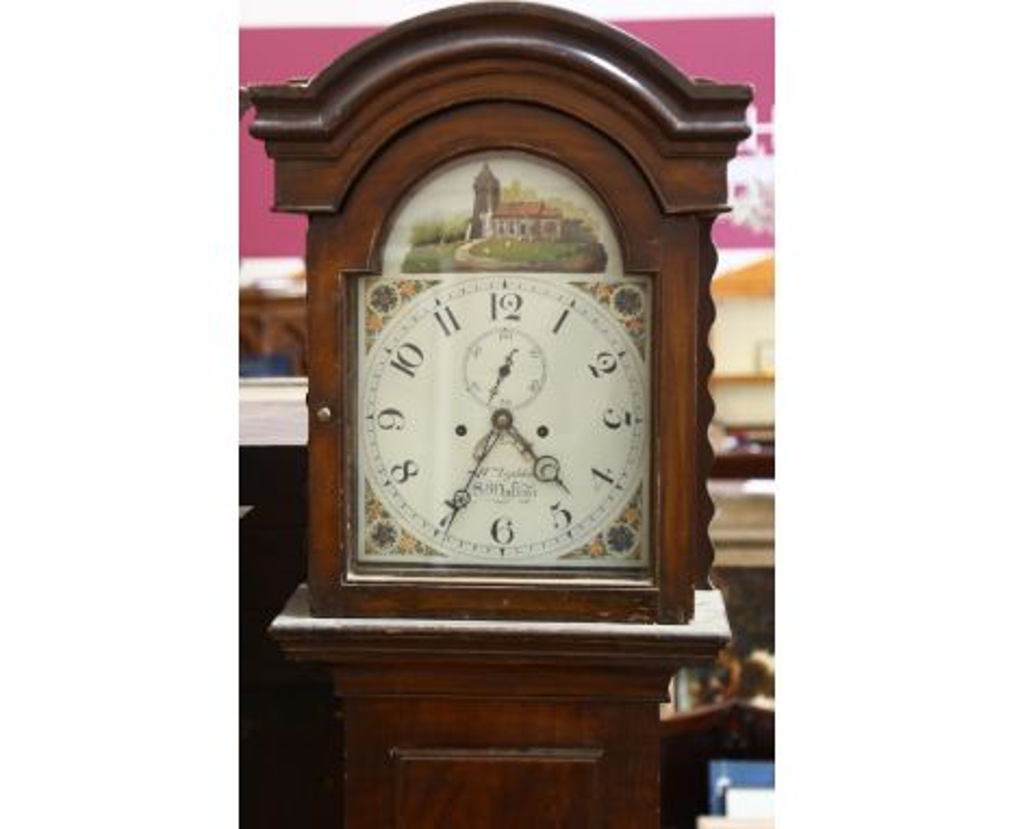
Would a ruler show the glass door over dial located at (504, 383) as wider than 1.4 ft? nope
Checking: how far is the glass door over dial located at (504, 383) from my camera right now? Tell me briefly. Maybe 7.1 ft.
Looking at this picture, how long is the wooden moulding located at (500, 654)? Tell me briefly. Probably 1.5 ft.
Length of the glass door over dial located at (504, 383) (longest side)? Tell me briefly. Around 1.4 ft, longest side.
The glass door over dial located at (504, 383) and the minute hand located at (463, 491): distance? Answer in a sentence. I get 0.4 ft.
